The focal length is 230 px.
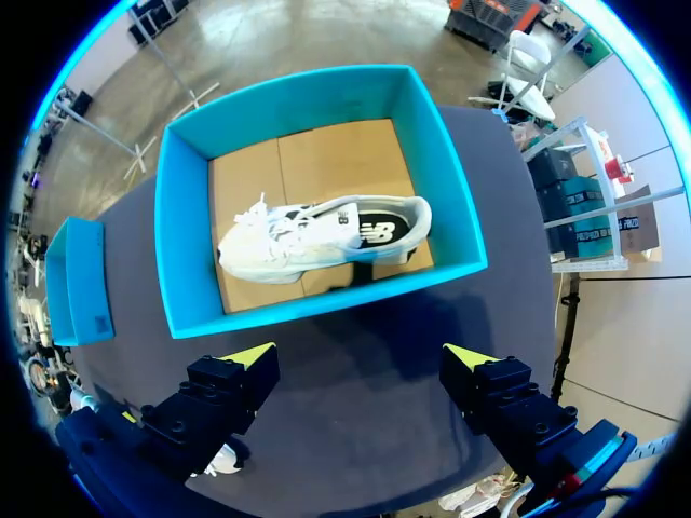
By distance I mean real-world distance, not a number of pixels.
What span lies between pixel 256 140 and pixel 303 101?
0.386 feet

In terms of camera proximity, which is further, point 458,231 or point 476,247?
point 458,231

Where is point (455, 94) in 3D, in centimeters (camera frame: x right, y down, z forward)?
(72.5, -131.1, 126.5)

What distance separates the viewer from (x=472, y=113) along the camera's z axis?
0.390 m

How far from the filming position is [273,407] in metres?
0.328

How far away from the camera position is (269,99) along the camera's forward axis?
24.0cm

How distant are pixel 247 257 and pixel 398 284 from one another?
0.189 meters

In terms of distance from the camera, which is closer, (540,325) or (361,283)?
(361,283)

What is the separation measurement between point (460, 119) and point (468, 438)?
0.707 meters

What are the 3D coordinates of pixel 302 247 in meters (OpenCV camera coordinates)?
(-0.064, -0.020, 0.246)

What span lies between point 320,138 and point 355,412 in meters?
0.484

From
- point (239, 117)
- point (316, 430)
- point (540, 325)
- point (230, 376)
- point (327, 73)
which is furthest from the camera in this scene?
point (540, 325)

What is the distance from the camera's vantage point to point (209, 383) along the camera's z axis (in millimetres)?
63

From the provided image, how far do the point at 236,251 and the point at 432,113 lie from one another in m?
0.309

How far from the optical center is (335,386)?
0.340m

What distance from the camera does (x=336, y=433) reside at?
335 mm

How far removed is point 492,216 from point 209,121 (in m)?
0.514

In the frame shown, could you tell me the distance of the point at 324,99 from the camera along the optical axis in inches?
10.86

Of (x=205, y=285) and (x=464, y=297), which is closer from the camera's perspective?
(x=205, y=285)

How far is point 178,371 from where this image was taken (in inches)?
12.24

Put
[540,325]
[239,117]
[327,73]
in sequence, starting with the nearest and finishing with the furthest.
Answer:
[327,73] → [239,117] → [540,325]

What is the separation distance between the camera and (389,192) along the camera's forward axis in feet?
1.170

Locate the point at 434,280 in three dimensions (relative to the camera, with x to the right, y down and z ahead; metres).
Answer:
(0.073, 0.014, 0.217)
